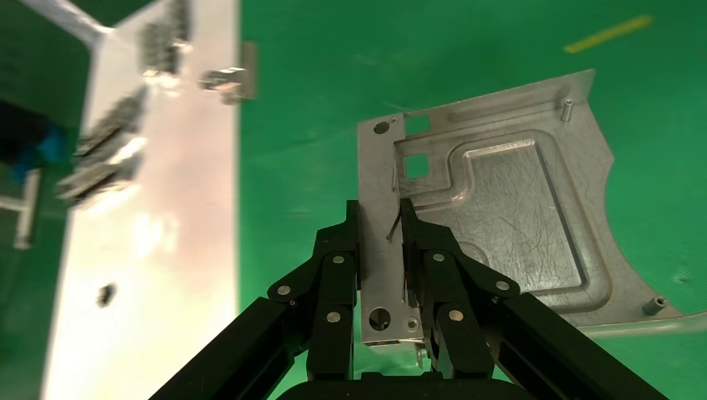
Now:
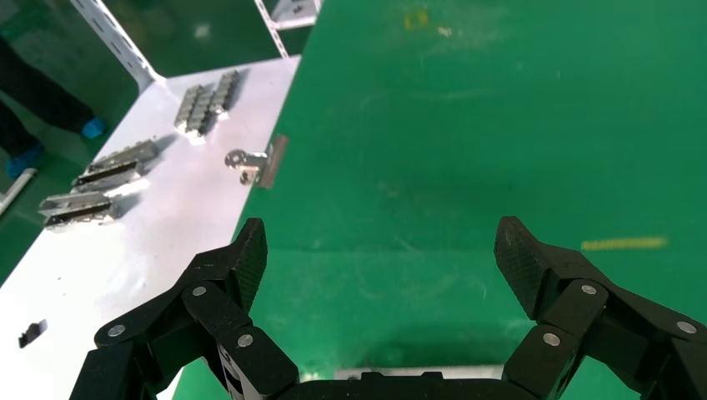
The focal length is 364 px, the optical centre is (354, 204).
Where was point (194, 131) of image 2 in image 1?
[165, 73]
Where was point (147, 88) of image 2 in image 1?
[96, 45]
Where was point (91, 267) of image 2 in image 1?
[128, 229]
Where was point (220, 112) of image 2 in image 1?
[180, 45]
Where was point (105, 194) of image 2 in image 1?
[109, 163]
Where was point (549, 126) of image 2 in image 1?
out of view
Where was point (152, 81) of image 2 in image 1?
[99, 35]
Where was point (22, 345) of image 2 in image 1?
[104, 305]
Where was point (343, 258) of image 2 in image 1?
[341, 138]
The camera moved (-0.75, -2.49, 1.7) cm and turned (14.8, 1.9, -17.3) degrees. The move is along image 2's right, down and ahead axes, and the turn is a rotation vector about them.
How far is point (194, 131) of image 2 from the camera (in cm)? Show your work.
Match in image 1: (165, 73)
Lens distortion: small
Without the rotation = (165, 73) rotated by (-14.8, -1.9, 17.3) degrees = (196, 122)
Parallax in y = 122 - 131 = -9 px, too small to triangulate
Depth ≈ 69.8 cm
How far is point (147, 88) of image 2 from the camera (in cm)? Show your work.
Match in image 1: (96, 45)
Lens distortion: small
Without the rotation = (96, 45) rotated by (-14.8, -1.9, 17.3) degrees = (145, 80)
Parallax in y = 80 - 88 = -8 px, too small to triangulate
Depth ≈ 88.2 cm
